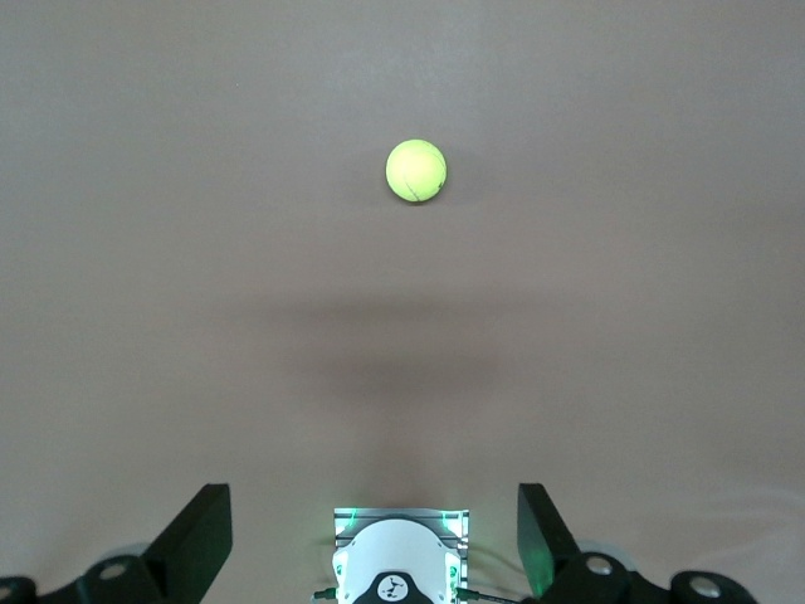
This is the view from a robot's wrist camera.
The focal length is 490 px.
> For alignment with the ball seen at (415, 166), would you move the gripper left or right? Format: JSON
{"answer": "right"}
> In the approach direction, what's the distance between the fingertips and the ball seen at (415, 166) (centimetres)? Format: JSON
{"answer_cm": 36.6}
